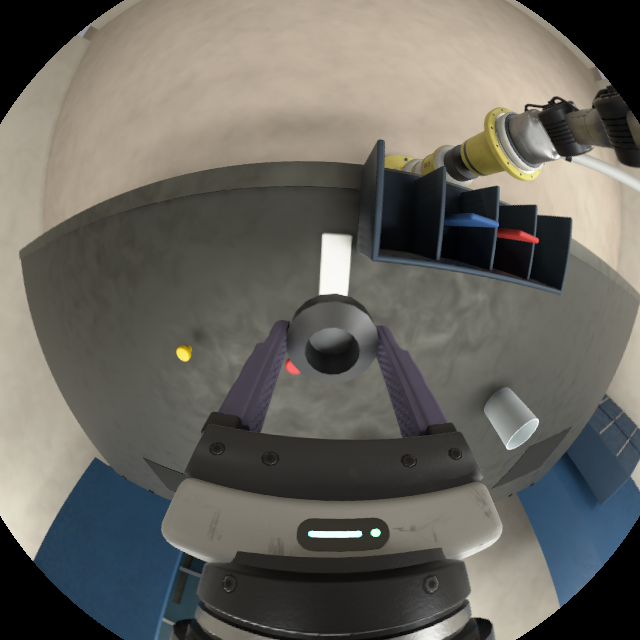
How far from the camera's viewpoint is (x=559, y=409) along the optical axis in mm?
480

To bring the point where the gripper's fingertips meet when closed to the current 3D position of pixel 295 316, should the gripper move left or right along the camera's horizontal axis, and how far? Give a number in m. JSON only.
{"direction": "left", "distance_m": 0.025}

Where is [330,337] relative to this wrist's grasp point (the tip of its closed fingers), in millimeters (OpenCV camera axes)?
(-1, 3, 2)

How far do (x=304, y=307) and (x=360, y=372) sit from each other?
0.061m

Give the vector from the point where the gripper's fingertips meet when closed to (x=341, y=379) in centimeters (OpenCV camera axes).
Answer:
(0.6, 3.3, -0.9)

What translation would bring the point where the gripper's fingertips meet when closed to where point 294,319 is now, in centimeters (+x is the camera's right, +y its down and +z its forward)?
(-2.5, -1.0, -2.3)

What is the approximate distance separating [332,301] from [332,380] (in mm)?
59

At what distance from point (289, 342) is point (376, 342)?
0.191 ft

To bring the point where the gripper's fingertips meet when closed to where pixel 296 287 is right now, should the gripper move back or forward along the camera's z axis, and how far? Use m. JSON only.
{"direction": "forward", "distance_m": 0.182}

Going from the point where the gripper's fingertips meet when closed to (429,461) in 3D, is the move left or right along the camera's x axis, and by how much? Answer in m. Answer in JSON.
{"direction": "right", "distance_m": 0.021}

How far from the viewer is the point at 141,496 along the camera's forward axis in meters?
1.179

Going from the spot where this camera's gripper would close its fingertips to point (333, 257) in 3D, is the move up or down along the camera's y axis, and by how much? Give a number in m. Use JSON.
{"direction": "up", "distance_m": 0.101}

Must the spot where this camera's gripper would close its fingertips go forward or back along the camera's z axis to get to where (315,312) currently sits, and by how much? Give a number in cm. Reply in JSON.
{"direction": "back", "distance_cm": 2.8}

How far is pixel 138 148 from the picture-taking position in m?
0.897

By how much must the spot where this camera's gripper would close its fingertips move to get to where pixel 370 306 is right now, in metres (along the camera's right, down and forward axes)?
(0.072, -0.032, 0.190)

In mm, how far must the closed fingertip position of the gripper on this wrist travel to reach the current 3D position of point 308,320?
33

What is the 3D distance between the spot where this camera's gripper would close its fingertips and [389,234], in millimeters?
215

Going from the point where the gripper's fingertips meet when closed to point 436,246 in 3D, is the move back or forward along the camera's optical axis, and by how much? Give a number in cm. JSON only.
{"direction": "forward", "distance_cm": 5.6}

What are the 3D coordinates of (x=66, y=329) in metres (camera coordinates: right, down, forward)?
(-0.850, 0.032, 0.410)

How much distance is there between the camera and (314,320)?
14.0 centimetres
